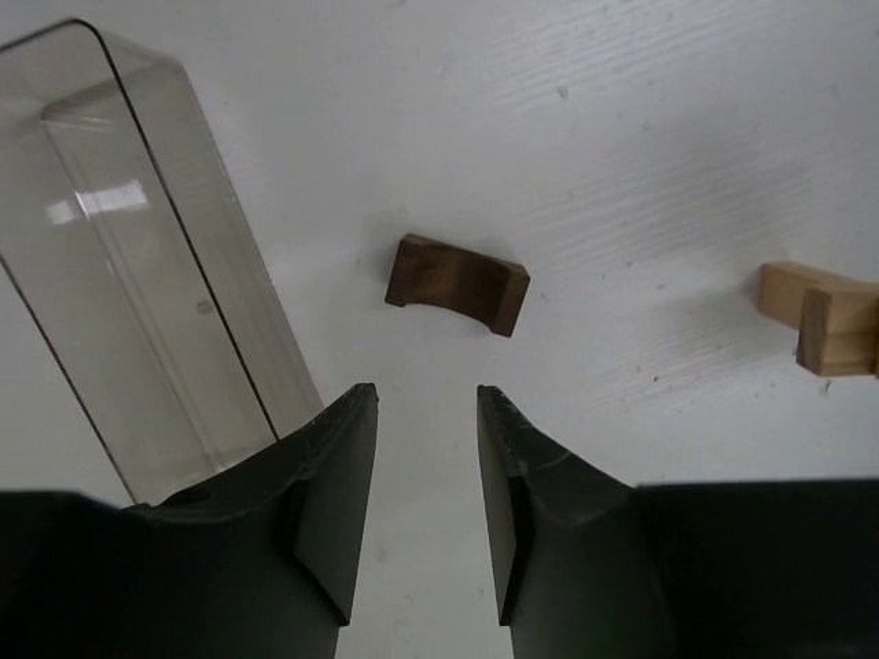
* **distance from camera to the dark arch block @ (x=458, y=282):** 25.5 centimeters.
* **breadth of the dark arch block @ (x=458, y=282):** 3.0 centimeters.
